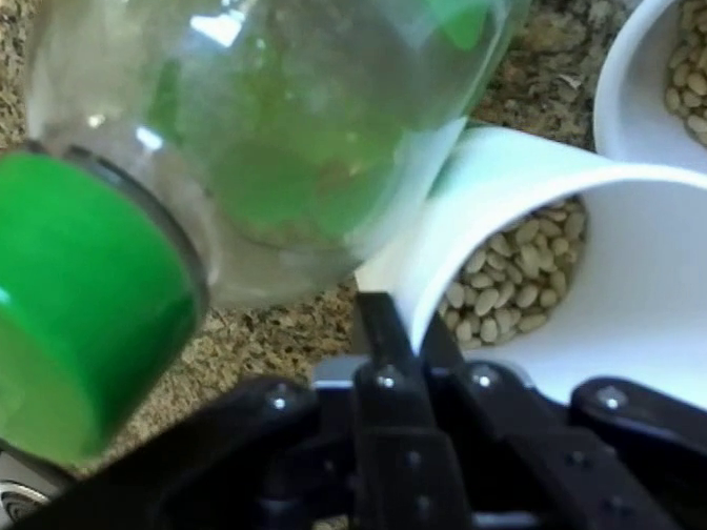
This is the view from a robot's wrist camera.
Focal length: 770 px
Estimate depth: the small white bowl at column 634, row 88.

~260 mm.

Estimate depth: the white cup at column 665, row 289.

~210 mm.

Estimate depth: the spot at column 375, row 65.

~133 mm.

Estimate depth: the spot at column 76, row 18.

~121 mm.

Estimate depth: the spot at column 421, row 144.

~148 mm.

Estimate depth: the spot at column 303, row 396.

~121 mm.

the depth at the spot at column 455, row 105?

~159 mm.

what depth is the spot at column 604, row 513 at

~93 mm.

